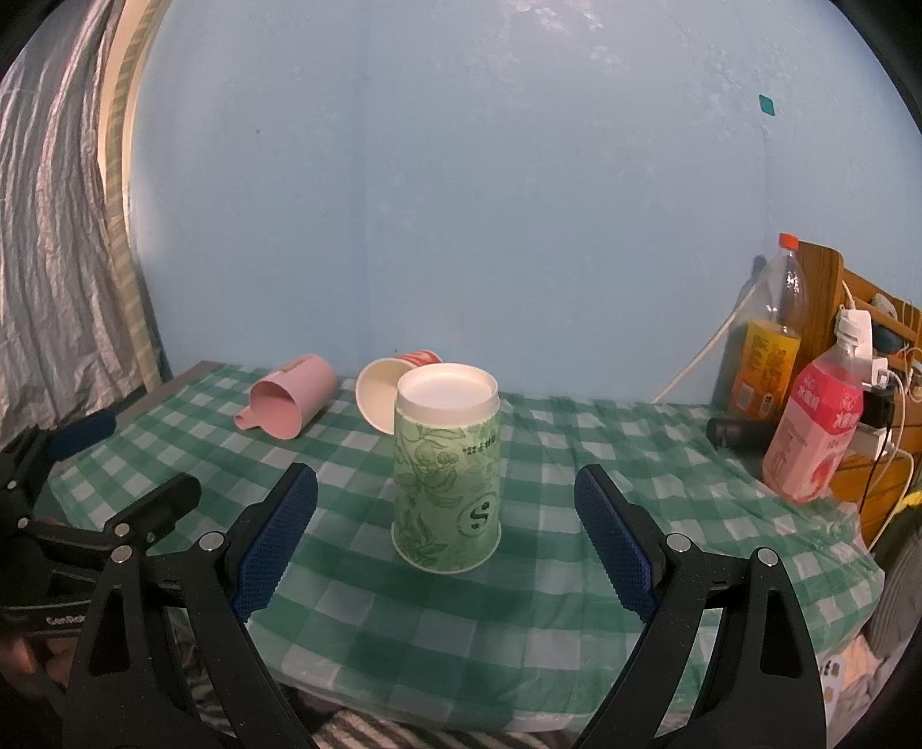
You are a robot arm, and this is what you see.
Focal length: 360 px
In this wrist-camera shot, is the pink mug at (x=280, y=419) to the right or the left of the green-patterned paper cup at (x=446, y=409)? Answer in JSON. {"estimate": "left"}
Looking at the gripper camera image, is the green-patterned paper cup at (x=446, y=409) narrower than 13 centimeters? Answer in JSON. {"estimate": true}
The red paper cup at (x=376, y=386) stays put; to reach it, must the green-patterned paper cup at (x=446, y=409) move farther from the camera or closer to it? Answer in JSON. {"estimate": "farther"}
The green-patterned paper cup at (x=446, y=409) doesn't move, so does the pink mug at (x=280, y=419) have to travel farther from the camera or closer to the camera to get to it? Answer in JSON. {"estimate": "closer"}
